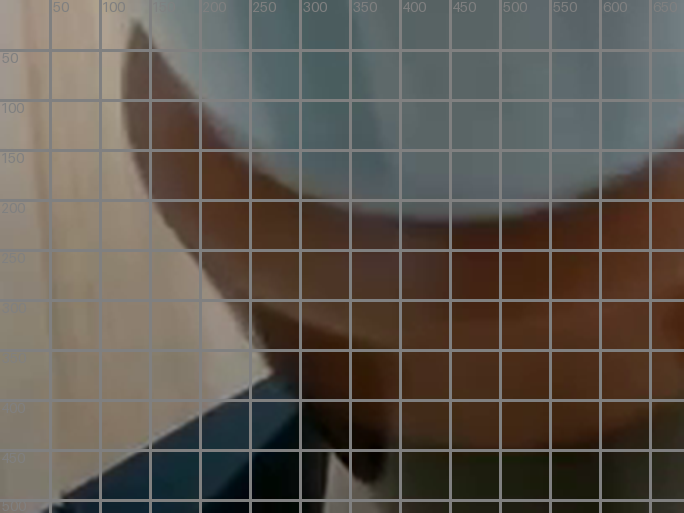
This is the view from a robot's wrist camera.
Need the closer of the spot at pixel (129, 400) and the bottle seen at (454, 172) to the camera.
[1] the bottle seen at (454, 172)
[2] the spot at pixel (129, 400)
1
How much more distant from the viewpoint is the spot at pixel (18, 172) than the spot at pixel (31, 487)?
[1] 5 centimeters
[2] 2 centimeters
2
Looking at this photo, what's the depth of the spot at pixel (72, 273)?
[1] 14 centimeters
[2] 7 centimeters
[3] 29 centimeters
1
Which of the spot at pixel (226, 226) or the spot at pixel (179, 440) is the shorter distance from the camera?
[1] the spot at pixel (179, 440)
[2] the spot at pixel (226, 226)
2
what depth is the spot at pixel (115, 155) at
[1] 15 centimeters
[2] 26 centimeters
1
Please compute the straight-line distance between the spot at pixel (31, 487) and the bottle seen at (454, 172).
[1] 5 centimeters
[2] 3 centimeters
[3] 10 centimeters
3
